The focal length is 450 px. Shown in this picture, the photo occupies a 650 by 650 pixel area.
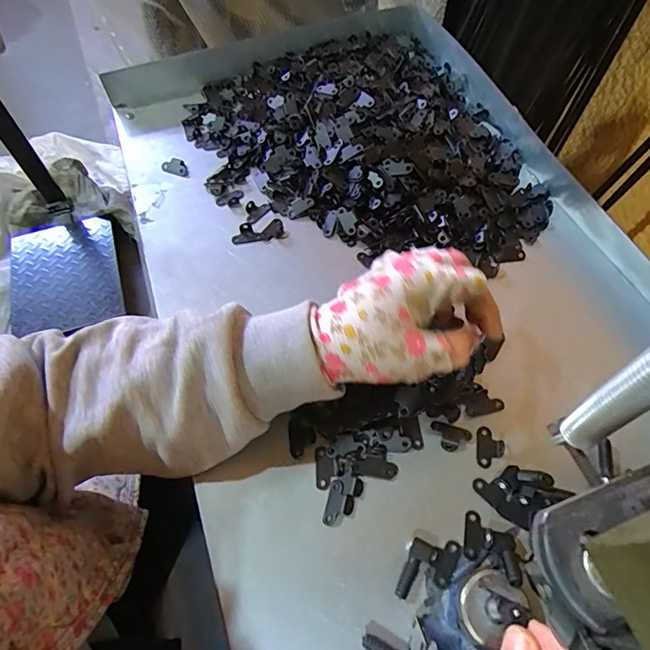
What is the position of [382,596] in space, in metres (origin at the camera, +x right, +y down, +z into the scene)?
(0.036, 0.169, 0.279)

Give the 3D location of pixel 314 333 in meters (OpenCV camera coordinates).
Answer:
(-0.006, 0.005, 0.273)

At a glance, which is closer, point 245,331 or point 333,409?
point 245,331

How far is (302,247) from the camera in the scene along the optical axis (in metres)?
0.424

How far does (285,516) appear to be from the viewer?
11.97 inches

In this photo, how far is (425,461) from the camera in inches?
12.55

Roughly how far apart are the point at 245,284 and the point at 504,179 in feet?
0.882

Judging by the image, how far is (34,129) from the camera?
213.6cm

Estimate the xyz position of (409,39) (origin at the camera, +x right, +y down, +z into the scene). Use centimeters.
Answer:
(10.5, -35.4, 55.3)

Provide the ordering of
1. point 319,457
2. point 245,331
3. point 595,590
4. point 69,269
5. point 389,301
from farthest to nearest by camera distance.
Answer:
1. point 69,269
2. point 319,457
3. point 245,331
4. point 389,301
5. point 595,590

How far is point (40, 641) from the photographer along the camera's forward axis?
23.3cm

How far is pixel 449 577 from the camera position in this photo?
0.927 feet

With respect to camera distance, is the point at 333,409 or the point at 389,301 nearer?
the point at 389,301

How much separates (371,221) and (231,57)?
0.291 meters

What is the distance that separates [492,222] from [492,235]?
0.014m

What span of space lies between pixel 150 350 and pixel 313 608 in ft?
0.631

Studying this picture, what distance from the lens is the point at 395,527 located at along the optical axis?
29.8 centimetres

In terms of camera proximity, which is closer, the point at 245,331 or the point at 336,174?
the point at 245,331

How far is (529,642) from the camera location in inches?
8.66

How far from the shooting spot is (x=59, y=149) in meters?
1.645

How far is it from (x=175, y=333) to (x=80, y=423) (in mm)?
78

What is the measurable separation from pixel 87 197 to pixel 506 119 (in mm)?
1383

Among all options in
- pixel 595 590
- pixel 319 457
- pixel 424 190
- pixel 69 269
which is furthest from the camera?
pixel 69 269
